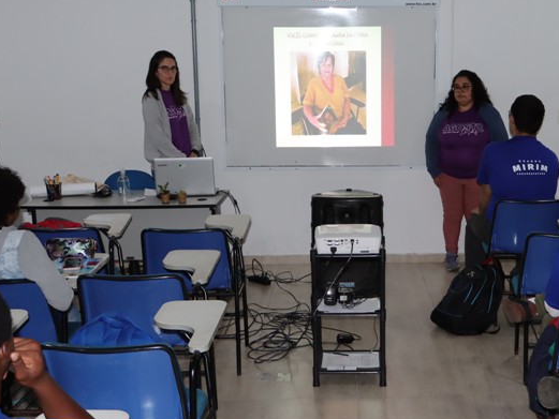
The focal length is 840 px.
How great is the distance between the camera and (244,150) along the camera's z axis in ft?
22.8

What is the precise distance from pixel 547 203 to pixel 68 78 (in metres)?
4.06

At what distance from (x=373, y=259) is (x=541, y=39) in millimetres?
3266

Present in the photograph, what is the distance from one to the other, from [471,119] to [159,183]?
239 centimetres

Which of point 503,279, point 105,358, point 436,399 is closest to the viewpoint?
point 105,358

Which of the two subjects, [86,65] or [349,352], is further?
[86,65]

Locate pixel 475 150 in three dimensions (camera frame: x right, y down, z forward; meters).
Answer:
(1.49, -0.45, 6.26)

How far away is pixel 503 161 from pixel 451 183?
143 cm

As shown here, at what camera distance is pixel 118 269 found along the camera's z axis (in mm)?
5480

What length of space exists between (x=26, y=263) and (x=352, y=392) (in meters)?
1.73

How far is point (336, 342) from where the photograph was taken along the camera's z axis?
4947mm

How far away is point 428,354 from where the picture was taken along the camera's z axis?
4.72m

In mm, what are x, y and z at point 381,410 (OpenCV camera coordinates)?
(494, 980, 3998)

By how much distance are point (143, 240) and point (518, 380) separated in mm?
2107

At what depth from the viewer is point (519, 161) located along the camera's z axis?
499 cm

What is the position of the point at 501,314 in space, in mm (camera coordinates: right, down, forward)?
(1437, 681, 5277)

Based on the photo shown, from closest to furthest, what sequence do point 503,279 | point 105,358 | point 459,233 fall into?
point 105,358, point 503,279, point 459,233

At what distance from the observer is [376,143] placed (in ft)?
22.6

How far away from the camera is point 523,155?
498cm

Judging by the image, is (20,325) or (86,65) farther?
(86,65)

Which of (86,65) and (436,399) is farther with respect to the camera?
(86,65)

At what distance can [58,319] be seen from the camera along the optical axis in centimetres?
363

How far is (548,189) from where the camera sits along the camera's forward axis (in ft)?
16.6
